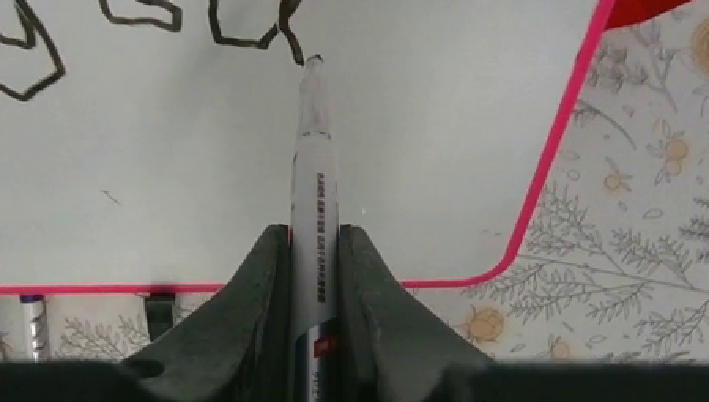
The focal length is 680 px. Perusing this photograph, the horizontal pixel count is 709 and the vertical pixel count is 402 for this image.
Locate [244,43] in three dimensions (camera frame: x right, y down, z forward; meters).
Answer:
(-0.038, -0.055, 0.233)

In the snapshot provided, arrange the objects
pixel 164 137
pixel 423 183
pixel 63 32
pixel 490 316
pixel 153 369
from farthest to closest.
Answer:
pixel 490 316, pixel 423 183, pixel 164 137, pixel 63 32, pixel 153 369

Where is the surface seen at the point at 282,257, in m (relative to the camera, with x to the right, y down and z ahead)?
(-0.013, 0.010, 0.123)

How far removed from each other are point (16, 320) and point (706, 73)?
400 mm

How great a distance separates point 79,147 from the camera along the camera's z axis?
26.0 cm

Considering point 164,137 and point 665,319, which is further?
point 665,319

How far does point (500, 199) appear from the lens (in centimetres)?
30.6

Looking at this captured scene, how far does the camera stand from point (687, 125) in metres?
0.39

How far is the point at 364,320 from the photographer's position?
0.09 meters

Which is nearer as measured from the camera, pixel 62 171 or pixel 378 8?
pixel 378 8

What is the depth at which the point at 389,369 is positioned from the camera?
7.5 cm

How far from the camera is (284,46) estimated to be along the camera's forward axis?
0.774 ft

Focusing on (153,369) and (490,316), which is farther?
(490,316)

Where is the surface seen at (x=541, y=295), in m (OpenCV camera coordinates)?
(0.101, 0.051, 0.381)

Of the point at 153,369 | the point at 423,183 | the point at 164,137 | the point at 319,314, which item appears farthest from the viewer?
the point at 423,183

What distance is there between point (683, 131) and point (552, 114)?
0.16m

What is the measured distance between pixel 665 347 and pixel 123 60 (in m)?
0.33

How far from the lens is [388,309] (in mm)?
97

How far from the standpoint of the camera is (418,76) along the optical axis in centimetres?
25.1

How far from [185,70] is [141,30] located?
2.1 cm

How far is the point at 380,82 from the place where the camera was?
0.25m

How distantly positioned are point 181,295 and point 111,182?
0.09 metres

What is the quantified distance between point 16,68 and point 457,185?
180 mm
